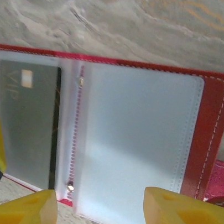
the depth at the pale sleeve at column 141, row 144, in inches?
I'd say 4.9 inches.
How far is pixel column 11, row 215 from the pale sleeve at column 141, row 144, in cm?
About 7.7 centimeters apart.
